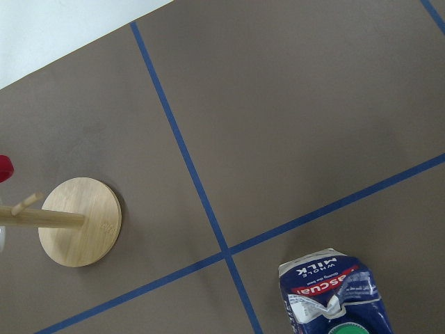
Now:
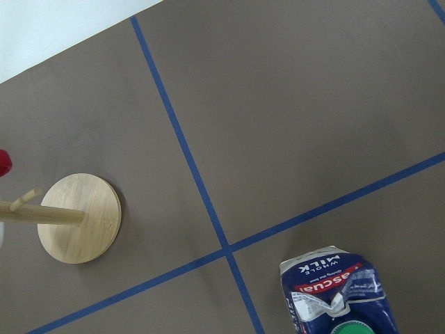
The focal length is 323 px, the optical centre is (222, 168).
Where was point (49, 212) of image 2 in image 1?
[49, 216]
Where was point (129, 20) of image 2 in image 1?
[129, 25]
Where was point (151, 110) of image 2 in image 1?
[150, 114]
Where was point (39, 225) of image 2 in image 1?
[40, 229]
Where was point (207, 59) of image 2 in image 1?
[206, 64]
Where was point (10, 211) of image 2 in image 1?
[11, 216]
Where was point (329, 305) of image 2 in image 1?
[326, 307]
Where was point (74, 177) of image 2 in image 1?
[75, 181]
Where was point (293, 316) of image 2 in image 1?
[291, 318]
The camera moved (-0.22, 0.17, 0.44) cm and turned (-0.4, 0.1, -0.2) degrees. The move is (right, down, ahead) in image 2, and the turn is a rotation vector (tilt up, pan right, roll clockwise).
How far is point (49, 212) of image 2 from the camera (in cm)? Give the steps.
Same point in image 1: (49, 216)
Lens distortion: small
Without the rotation = (49, 216) rotated by (0.4, -0.1, 0.2) degrees = (48, 213)
Parallax in x = 48 - 49 = -1 px, too small to triangulate
Depth ~ 39.3 cm
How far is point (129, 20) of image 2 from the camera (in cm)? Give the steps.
Same point in image 1: (129, 25)
Lens distortion: small
Without the rotation = (129, 25) rotated by (0.4, -0.1, 0.2) degrees = (129, 22)
Parallax in y = 22 - 20 = 2 px, too small to triangulate
Depth ~ 52.7 cm
